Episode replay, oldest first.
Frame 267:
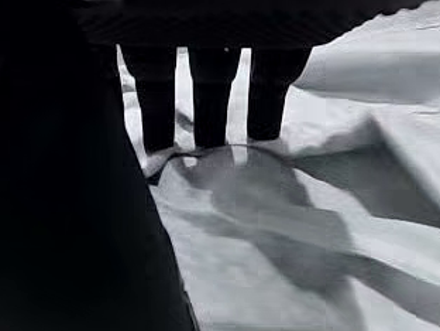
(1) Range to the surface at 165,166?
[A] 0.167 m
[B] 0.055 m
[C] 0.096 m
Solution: [A] 0.167 m
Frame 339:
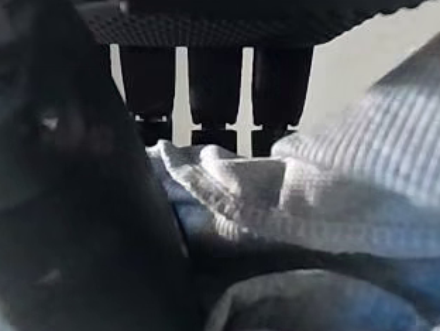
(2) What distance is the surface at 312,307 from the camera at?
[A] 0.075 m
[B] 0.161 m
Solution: [A] 0.075 m
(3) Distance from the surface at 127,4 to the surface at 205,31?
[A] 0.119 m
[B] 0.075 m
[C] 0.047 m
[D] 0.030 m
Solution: [D] 0.030 m
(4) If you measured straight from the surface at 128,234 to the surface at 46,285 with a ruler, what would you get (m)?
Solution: 0.014 m
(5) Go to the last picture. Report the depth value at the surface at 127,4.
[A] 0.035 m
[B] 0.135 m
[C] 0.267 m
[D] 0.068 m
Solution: [D] 0.068 m
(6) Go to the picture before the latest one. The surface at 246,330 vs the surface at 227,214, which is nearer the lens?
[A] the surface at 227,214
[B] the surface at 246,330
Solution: [B] the surface at 246,330
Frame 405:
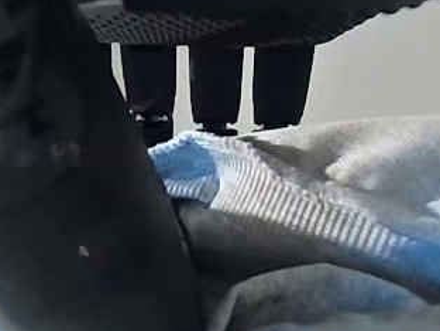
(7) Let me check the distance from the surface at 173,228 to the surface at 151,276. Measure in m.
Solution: 0.008 m
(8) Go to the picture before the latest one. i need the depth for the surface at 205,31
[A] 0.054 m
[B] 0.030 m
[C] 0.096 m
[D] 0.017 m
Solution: [C] 0.096 m
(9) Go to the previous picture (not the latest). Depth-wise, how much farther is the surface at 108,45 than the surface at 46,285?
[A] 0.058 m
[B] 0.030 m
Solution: [A] 0.058 m
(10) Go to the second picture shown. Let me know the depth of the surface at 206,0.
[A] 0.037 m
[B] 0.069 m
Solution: [B] 0.069 m
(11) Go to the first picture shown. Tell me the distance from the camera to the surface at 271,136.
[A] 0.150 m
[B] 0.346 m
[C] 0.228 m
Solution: [A] 0.150 m
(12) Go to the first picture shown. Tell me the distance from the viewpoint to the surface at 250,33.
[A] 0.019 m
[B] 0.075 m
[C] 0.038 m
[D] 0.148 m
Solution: [B] 0.075 m
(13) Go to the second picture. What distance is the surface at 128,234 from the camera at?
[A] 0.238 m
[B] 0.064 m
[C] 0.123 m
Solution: [B] 0.064 m
